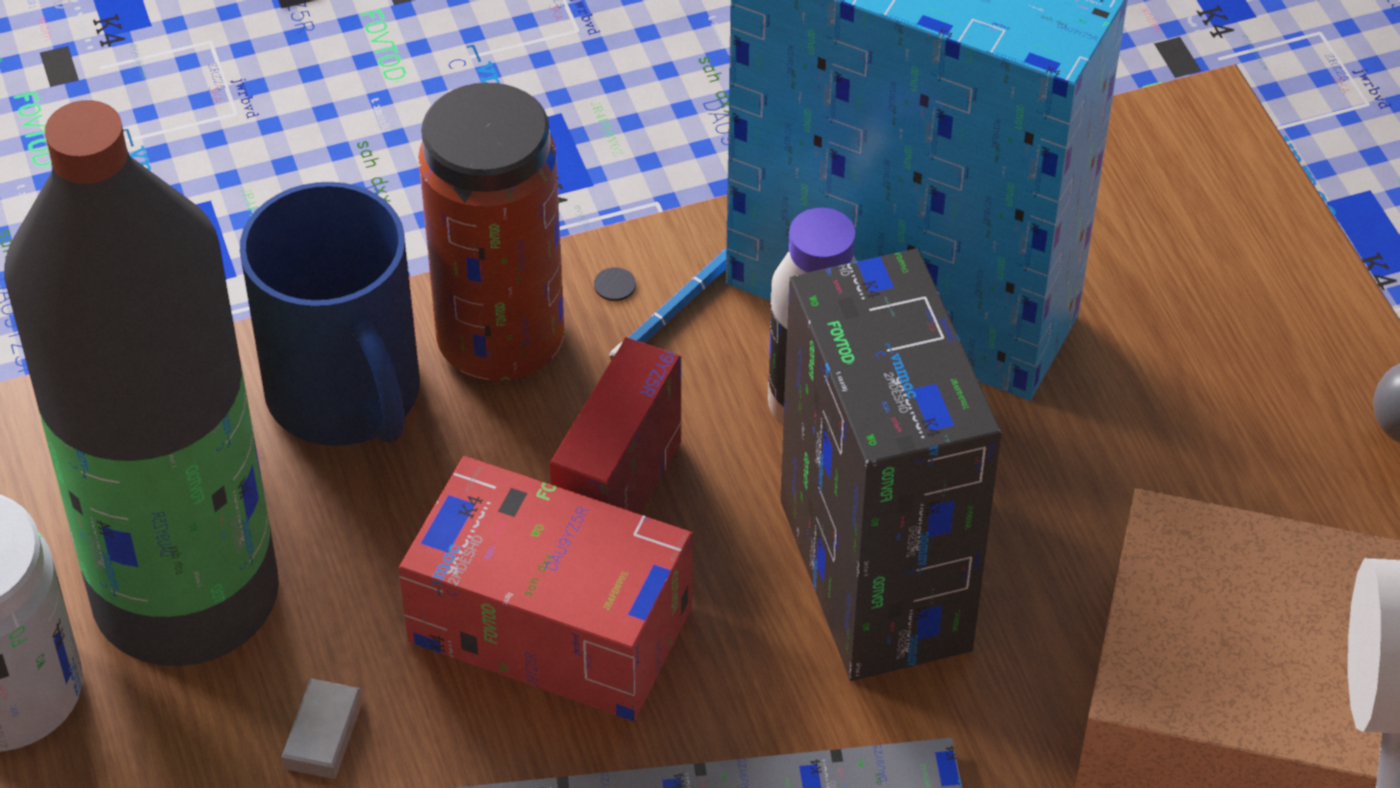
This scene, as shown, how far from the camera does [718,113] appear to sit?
9.369 ft

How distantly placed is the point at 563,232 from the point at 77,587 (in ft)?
4.442

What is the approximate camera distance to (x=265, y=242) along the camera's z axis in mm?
1463

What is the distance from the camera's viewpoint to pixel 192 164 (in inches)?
110.74

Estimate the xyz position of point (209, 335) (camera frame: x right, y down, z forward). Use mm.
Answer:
(-201, -24, 1264)

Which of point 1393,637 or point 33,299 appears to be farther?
point 33,299

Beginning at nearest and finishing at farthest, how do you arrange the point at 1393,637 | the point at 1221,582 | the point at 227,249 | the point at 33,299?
the point at 1393,637, the point at 33,299, the point at 1221,582, the point at 227,249

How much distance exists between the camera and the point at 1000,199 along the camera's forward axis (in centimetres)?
141.5

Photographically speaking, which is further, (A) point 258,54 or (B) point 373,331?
(A) point 258,54

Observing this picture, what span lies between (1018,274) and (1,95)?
164.4 cm

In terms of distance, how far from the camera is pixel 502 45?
291.0cm

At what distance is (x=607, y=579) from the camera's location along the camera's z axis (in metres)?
1.371

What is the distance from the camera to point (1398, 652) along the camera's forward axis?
39.55 inches

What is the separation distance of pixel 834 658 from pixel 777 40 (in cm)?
28.5

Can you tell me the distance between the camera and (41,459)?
4.879 ft

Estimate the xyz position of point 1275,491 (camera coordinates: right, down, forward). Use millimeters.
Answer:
(276, 47, 1478)

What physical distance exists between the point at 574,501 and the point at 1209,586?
28.7 cm
